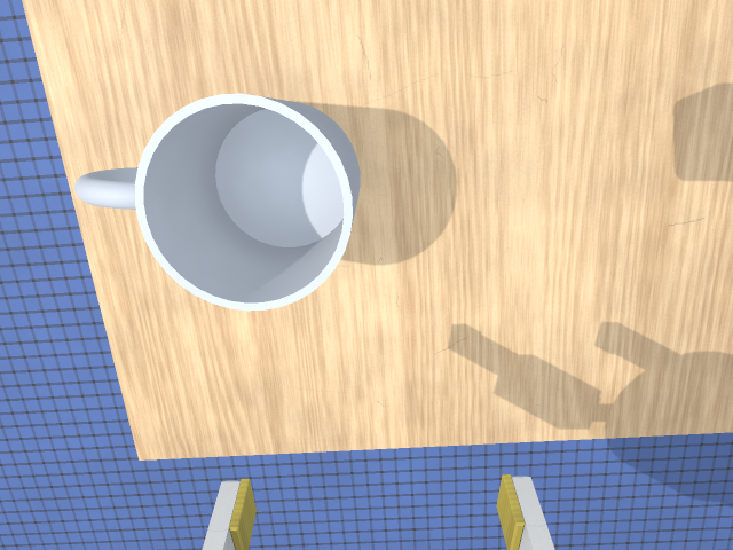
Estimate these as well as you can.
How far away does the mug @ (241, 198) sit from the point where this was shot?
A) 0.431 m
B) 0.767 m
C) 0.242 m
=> C
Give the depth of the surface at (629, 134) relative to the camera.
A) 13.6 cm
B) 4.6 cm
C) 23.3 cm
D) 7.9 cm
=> C
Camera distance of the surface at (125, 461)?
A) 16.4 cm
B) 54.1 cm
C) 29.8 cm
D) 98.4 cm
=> C
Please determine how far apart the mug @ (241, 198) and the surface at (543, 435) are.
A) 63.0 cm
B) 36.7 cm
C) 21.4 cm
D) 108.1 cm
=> C
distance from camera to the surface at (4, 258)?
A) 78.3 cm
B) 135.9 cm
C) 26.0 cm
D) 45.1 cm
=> C
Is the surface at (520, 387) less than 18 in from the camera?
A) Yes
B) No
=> A
